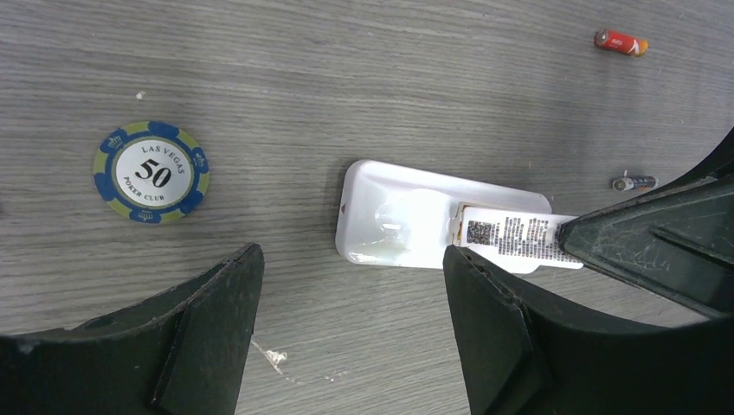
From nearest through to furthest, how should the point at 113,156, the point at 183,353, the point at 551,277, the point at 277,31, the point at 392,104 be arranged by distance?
the point at 183,353, the point at 113,156, the point at 277,31, the point at 392,104, the point at 551,277

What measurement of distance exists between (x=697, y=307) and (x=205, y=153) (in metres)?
0.21

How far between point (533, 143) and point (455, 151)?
0.201 ft

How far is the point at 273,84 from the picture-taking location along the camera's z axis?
0.16 metres

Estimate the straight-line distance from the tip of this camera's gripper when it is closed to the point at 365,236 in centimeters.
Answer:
2.2

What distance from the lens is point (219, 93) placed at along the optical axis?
0.15 meters

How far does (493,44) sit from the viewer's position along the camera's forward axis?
8.36 inches

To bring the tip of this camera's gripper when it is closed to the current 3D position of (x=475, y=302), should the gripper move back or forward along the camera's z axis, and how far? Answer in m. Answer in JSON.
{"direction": "back", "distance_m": 0.036}

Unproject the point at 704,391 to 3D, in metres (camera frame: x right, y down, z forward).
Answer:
(0.040, 0.021, 0.044)

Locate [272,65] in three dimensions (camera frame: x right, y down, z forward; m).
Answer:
(-0.041, -0.062, 0.162)

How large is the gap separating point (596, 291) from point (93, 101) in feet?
1.07

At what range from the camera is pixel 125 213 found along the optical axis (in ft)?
0.47

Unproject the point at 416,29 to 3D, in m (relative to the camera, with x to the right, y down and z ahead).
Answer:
(0.025, -0.091, 0.190)

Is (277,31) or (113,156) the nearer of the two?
(113,156)

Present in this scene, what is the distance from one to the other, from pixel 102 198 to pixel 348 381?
14.2cm

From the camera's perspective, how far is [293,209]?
0.17 metres

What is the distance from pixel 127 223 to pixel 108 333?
95 millimetres

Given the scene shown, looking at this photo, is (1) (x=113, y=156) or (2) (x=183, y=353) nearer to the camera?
(2) (x=183, y=353)

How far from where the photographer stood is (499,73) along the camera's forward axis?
0.709 feet

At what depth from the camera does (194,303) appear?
88 millimetres

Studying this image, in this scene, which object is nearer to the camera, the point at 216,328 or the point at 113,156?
the point at 216,328

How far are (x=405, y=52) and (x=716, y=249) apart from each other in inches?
6.33

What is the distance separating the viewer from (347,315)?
19.2 centimetres

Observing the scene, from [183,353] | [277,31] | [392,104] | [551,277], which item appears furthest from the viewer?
[551,277]

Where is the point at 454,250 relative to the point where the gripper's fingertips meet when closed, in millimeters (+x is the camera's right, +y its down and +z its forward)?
(36, -3, -9)

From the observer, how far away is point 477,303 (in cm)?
11.3

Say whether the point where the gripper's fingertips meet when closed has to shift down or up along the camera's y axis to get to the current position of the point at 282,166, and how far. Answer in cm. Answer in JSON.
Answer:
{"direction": "up", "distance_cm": 3.7}
